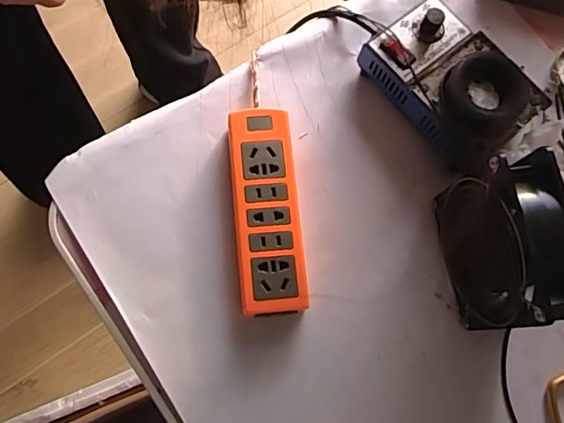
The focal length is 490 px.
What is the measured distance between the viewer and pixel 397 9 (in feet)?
1.64

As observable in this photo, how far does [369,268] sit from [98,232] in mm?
238

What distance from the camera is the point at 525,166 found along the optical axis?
361 mm

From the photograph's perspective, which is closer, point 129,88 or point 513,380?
point 513,380

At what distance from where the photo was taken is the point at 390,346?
42.0 centimetres

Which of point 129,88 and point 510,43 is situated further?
point 129,88

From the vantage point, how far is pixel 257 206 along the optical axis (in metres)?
0.41

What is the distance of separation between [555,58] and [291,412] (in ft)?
1.41

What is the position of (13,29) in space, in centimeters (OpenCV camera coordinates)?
(-31.5, -21.4, 56.2)

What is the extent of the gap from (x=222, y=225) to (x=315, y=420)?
179mm

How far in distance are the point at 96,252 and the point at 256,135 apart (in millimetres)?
170

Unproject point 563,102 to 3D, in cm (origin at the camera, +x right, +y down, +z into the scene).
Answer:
(27.1, -10.5, 48.2)

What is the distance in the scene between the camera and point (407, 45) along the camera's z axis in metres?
0.45

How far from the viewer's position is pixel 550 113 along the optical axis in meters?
0.48

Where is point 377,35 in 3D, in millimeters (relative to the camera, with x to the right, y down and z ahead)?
(88, -162, 454)

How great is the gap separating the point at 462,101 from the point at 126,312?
0.34 meters

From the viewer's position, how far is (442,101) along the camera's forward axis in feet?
1.42

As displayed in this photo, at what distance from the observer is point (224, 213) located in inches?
17.10

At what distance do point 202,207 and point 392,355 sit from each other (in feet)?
0.68

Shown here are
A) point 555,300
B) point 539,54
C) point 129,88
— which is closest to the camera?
point 555,300

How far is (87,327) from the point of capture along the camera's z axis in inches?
35.01

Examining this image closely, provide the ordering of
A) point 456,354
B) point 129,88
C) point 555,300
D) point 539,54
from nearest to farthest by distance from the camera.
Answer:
point 555,300 → point 456,354 → point 539,54 → point 129,88

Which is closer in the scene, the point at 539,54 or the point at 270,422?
the point at 270,422
